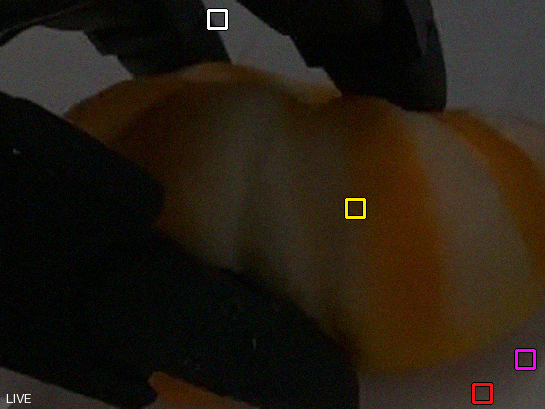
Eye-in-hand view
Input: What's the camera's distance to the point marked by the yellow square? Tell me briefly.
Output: 12.5 centimeters, roughly.
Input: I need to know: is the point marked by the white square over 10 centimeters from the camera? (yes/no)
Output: Yes
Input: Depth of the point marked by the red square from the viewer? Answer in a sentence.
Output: That's 14.0 centimeters.
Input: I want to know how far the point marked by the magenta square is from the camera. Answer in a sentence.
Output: I'd say 14.4 centimeters.
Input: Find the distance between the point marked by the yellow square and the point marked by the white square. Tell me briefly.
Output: Best guess: 15.5 centimeters.
